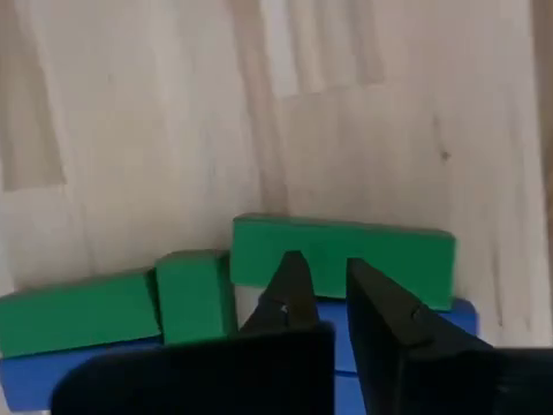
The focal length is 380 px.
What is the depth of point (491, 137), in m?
0.125
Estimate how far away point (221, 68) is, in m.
0.138
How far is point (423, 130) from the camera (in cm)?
12.9
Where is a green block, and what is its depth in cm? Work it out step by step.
Pixel: (401, 259)
Endpoints: (339, 298), (347, 222)
Apparent size = √((347 - 339)² + (298 - 222)²) = 76 px
Physical size ≈ 2.6 cm
Depth = focal length · physical size / apparent size = 380 · 2.6 / 76 = 13.0 cm
